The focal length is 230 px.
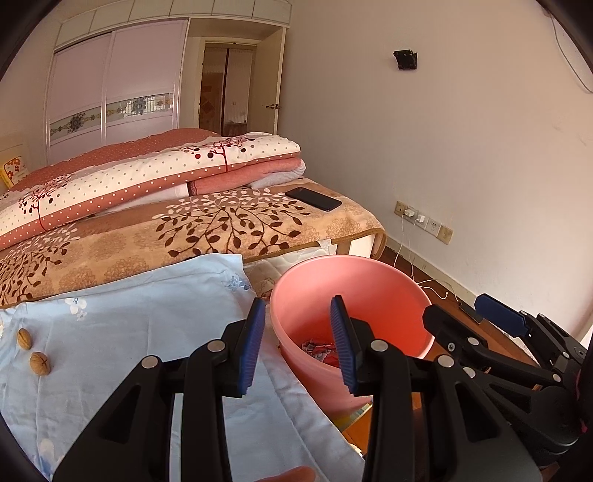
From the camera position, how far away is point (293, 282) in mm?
339

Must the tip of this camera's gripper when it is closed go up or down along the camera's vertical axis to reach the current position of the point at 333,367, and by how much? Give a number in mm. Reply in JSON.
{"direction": "down", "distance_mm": 83}

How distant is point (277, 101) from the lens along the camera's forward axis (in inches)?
87.49

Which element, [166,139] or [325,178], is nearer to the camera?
[166,139]

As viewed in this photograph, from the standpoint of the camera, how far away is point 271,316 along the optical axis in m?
0.252

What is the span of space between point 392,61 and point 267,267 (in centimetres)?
151.9

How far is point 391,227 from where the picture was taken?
4.707 feet

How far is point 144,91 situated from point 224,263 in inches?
99.06

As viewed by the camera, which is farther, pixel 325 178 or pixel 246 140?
pixel 325 178

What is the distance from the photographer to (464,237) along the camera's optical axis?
994 millimetres

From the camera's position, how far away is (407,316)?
311mm

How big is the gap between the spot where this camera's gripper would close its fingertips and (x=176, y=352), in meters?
0.198

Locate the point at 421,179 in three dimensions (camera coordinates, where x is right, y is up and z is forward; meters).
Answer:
(0.730, 0.382, 1.163)

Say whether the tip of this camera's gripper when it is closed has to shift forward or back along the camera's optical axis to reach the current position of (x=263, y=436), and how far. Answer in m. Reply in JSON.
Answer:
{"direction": "forward", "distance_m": 0.024}

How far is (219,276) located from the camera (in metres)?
0.348

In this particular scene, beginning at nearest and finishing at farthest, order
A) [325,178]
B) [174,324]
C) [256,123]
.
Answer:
[174,324] → [325,178] → [256,123]

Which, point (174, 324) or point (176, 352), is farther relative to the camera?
point (174, 324)

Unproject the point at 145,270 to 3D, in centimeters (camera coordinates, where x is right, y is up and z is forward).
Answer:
(-28.2, -4.7, 35.6)

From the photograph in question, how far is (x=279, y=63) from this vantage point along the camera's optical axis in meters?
1.976

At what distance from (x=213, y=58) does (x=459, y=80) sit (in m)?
3.237

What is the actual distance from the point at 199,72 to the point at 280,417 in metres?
3.399

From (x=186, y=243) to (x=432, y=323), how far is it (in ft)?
1.392

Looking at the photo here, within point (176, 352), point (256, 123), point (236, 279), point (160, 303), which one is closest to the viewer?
point (176, 352)

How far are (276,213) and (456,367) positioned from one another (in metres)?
0.508

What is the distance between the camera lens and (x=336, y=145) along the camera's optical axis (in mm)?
1729

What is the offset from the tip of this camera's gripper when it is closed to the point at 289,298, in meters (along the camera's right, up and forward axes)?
(-0.012, -0.047, 0.210)

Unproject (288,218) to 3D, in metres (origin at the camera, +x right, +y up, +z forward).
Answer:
(-0.021, 0.061, 0.527)
